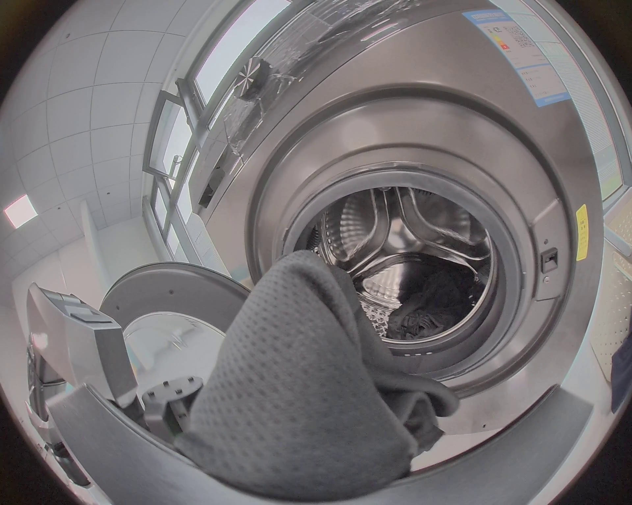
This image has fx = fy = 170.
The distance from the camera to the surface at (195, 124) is 118.5 cm.
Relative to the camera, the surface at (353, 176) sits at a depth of 15.4 cm.
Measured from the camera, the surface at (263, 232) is 25.7 cm away.
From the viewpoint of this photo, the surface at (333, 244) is 55.3 cm away.
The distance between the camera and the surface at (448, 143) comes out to 10.6 cm.
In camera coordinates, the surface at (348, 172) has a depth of 15.7 cm.
